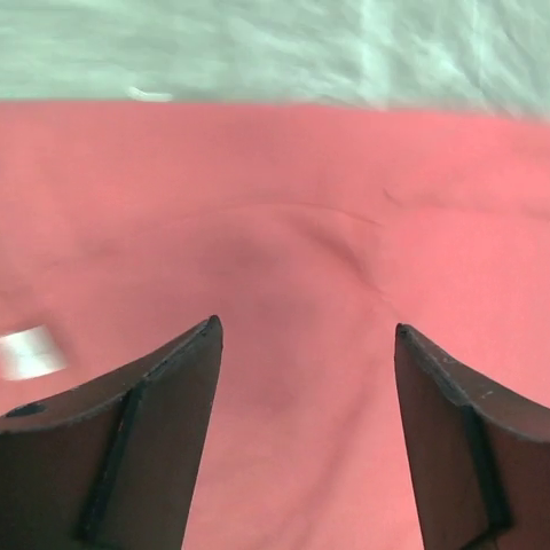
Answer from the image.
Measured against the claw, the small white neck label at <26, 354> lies left.
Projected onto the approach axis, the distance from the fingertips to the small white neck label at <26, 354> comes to 3.4 cm.
